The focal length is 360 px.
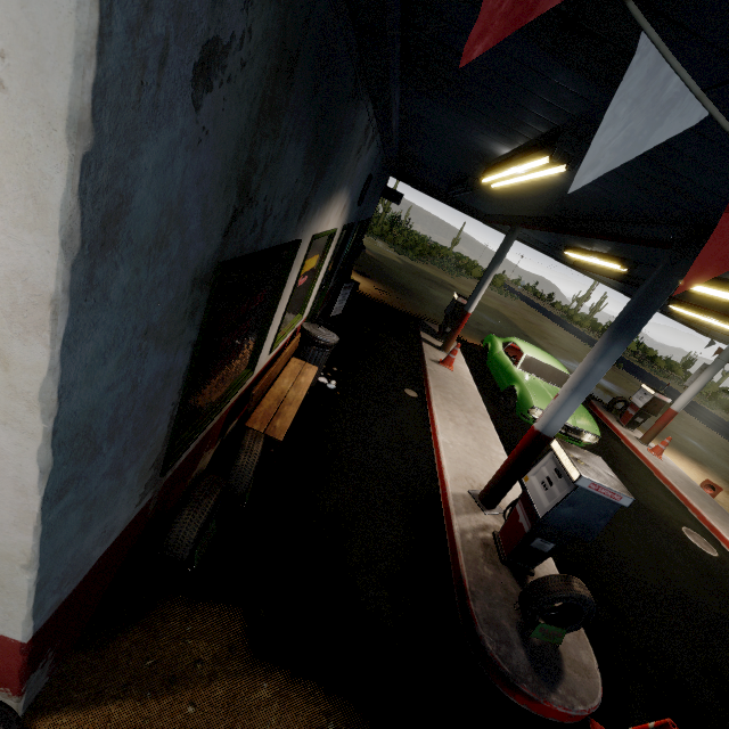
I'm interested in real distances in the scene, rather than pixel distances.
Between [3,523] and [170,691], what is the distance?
6.04 feet

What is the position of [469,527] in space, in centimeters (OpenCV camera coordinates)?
(134, 208, 464)

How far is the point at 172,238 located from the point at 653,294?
14.8 ft

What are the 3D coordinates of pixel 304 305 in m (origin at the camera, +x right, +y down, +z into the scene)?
(-0.99, -0.97, 6.05)

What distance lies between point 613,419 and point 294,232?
1370 cm

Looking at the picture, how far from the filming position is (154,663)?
2.47 metres

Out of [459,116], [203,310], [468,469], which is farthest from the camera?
[468,469]

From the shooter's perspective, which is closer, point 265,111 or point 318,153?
point 265,111

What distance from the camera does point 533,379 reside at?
9.34m

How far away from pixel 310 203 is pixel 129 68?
8.24ft

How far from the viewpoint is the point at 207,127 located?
4.30ft

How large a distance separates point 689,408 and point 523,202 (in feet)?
85.9

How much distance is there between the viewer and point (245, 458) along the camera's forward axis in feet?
11.3

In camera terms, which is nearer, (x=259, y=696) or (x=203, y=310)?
(x=203, y=310)

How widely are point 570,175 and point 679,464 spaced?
12501mm

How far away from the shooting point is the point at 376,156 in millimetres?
6562

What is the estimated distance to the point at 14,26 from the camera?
0.77 m

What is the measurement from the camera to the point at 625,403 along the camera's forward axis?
1336cm

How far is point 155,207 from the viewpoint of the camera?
1225 mm

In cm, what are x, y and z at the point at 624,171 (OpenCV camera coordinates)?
(238, -177, 334)

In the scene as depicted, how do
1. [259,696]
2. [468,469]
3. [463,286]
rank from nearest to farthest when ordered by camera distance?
[259,696] → [468,469] → [463,286]

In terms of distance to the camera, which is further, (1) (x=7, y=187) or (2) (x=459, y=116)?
(2) (x=459, y=116)

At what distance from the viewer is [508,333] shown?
67.3ft
